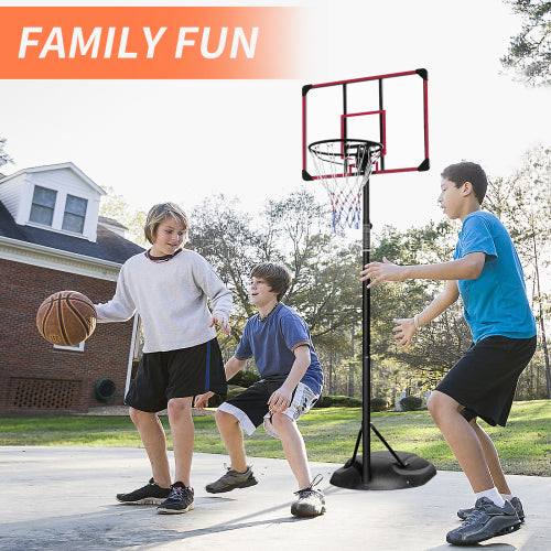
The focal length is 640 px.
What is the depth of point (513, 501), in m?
3.05
